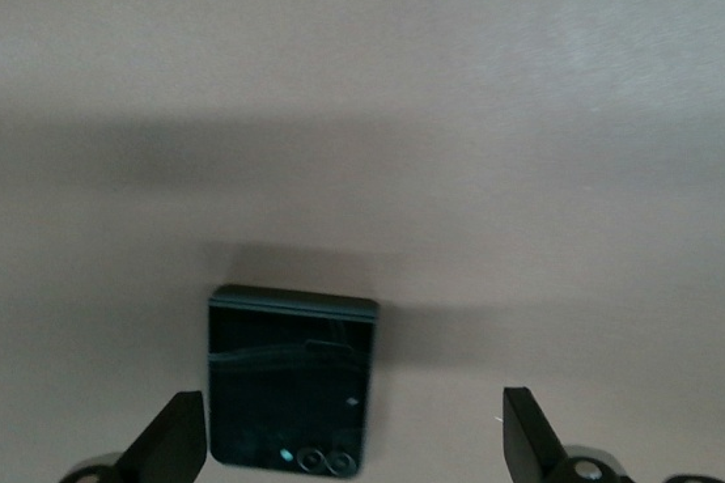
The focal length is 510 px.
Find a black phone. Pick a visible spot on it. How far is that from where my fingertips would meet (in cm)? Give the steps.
Where the fingertips would meet: pixel (354, 398), depth: about 16.4 cm
Black phone: pixel (289, 352), depth: about 20.8 cm
Ahead = object depth - fingertip depth = 20.8 - 16.4 = 4.4 cm
Right of the fingertips: about -3.0 cm
Down from the fingertips: about -0.3 cm
Total distance = sqrt(ahead^2 + right^2 + down^2) = sqrt(4.4^2 + (-3.0)^2 + (-0.3)^2) = 5.3 cm
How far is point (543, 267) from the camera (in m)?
0.211
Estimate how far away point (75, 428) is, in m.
0.238
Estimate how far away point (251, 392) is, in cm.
21.3
